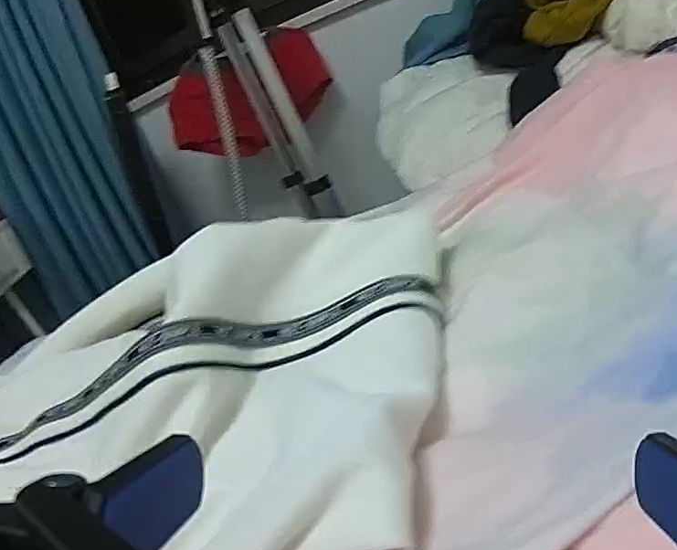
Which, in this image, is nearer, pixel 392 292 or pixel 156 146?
pixel 392 292

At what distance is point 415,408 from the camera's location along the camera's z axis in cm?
37.0

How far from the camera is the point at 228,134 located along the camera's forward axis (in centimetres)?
145.4

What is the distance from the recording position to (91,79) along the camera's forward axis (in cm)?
169.6

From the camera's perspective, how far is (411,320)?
1.397ft

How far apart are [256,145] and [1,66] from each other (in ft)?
2.748

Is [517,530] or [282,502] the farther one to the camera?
[282,502]

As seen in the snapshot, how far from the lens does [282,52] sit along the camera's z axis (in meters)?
1.564

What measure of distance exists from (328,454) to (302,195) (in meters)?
1.347

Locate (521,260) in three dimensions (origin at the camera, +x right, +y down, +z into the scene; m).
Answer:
(0.128, -0.010, 0.470)

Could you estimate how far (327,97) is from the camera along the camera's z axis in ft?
5.497

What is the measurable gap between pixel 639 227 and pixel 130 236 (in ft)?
5.409

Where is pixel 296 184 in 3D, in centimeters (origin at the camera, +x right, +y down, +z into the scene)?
(-10.2, -21.6, 162.2)

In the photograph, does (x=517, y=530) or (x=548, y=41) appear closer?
(x=517, y=530)

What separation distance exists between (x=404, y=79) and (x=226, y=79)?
15.71 inches

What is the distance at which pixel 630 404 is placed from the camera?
307 mm

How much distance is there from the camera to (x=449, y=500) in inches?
12.51

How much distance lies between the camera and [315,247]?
0.503 m

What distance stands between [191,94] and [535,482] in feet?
4.631

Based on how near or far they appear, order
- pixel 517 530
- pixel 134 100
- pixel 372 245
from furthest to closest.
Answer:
pixel 134 100
pixel 372 245
pixel 517 530

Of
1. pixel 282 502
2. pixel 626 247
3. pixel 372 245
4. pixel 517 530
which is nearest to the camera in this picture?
pixel 517 530

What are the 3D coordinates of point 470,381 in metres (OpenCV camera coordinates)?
(0.077, 0.062, 0.390)

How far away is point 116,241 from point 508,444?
1720mm
